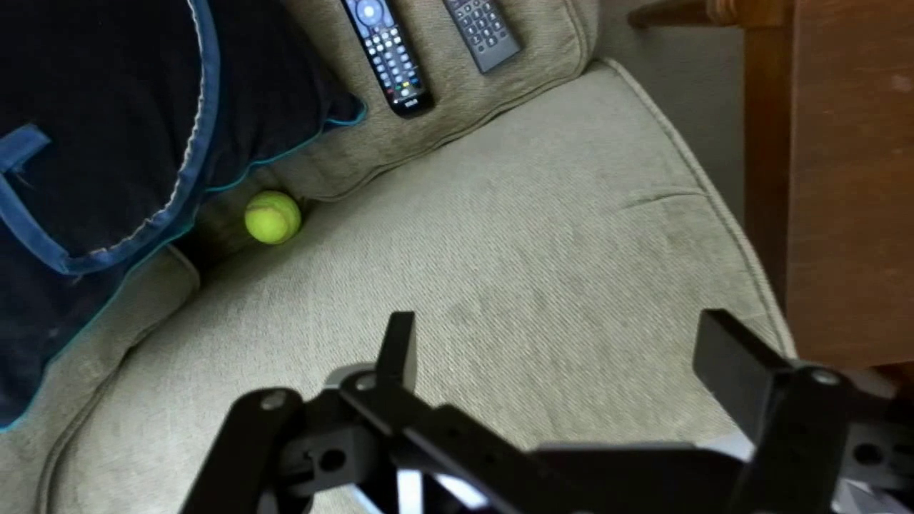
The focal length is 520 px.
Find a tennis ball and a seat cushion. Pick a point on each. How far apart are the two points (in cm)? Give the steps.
Tennis ball: at (273, 217), depth: about 62.1 cm
Seat cushion: at (464, 96), depth: about 58.3 cm
Offset across the image: about 26.2 cm
Depth offset = 62.1 - 58.3 = 3.8 cm
Total distance = sqrt(offset across the image^2 + depth offset^2) = sqrt(26.2^2 + 3.8^2) = 26.5 cm
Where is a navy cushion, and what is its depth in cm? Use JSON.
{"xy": [93, 115], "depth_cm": 37.0}
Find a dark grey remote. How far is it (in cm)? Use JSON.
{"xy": [485, 32], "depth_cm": 53.2}
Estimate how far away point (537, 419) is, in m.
0.407
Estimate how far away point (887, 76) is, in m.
0.414
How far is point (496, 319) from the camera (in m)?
0.406
